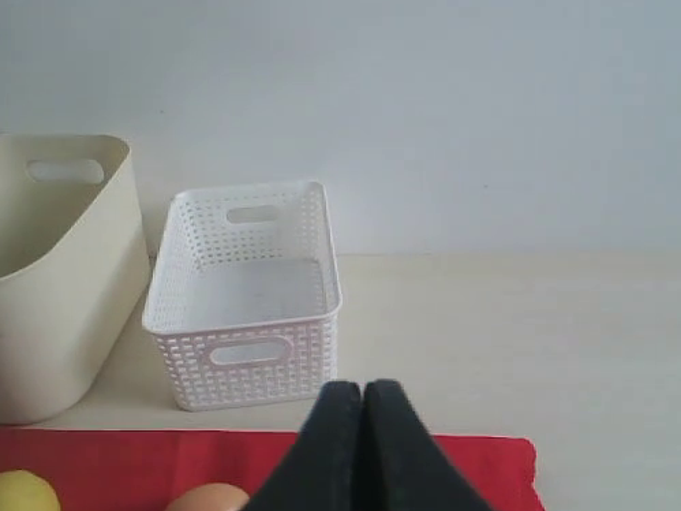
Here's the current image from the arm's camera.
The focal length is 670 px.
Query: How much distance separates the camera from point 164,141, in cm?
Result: 64.9 centimeters
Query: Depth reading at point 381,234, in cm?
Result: 69.2 centimeters
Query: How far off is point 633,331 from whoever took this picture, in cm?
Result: 58.4 centimeters
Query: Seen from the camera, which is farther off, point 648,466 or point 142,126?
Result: point 142,126
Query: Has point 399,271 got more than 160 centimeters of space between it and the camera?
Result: no
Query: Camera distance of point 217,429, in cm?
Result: 52.2 centimeters
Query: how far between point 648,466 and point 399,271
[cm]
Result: 28.7 centimeters
